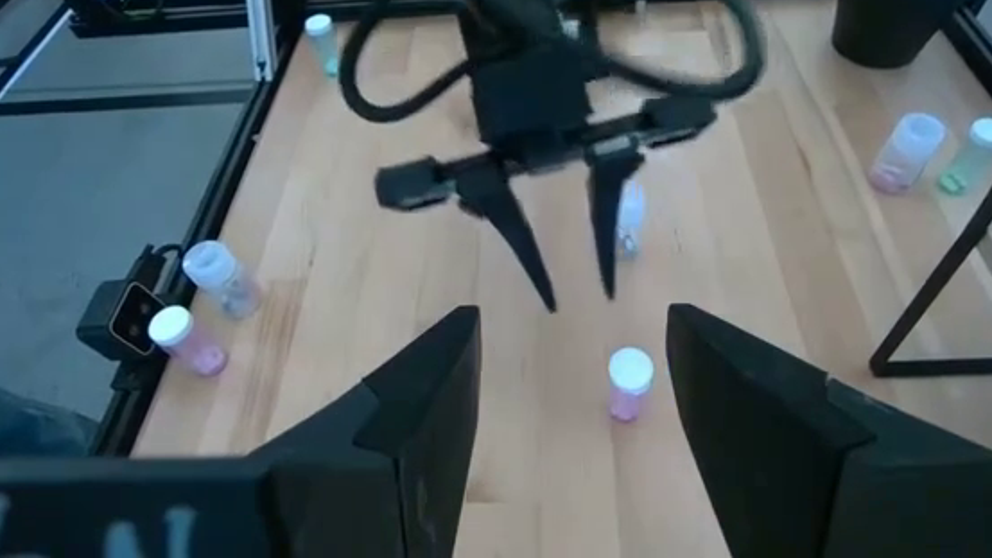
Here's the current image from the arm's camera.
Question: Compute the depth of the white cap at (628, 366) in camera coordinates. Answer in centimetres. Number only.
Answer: 34.3

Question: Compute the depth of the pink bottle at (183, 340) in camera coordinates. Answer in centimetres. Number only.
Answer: 39.0

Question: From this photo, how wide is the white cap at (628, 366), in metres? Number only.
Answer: 0.026

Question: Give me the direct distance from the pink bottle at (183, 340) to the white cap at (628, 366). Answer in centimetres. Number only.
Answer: 29.8

